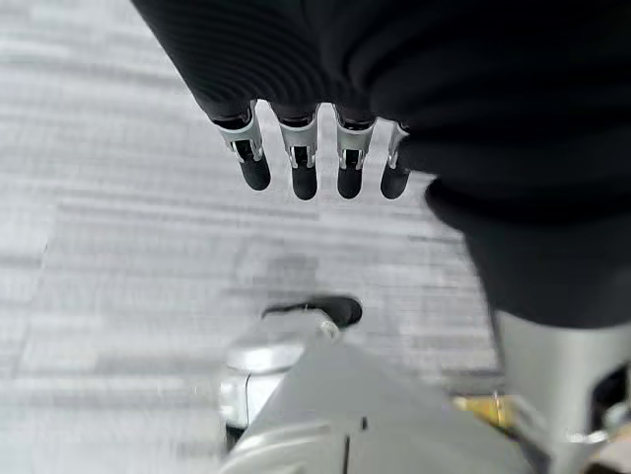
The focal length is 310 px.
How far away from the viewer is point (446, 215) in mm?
69

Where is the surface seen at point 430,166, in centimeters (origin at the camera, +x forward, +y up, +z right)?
(6.5, 1.9, 2.3)

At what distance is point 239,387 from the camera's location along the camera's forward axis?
25.1 centimetres

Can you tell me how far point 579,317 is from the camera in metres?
0.060

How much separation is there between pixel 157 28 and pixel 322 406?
0.440 ft

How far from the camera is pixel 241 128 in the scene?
12.0 centimetres

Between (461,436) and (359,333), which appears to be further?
(359,333)

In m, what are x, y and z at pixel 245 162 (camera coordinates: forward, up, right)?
(0.152, 0.045, -0.038)

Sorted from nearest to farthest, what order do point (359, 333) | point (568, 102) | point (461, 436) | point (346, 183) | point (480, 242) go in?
1. point (568, 102)
2. point (480, 242)
3. point (461, 436)
4. point (346, 183)
5. point (359, 333)

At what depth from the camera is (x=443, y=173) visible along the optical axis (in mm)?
64

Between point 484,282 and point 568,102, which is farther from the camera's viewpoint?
point 484,282

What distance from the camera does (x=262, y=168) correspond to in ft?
0.532

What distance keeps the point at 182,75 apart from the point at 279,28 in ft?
0.117

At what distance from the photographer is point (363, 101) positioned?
0.226 ft

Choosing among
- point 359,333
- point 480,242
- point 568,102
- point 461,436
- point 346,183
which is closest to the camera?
point 568,102

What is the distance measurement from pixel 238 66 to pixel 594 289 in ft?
0.277

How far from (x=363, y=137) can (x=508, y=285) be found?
93mm

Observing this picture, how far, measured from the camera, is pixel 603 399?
0.223 feet

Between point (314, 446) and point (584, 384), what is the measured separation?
0.085m

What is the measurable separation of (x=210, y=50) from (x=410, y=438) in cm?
12.6

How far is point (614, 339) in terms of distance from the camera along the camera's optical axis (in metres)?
0.060

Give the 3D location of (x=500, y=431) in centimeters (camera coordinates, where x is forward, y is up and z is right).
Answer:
(11.5, -6.6, 6.6)

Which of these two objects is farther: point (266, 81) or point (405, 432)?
point (405, 432)
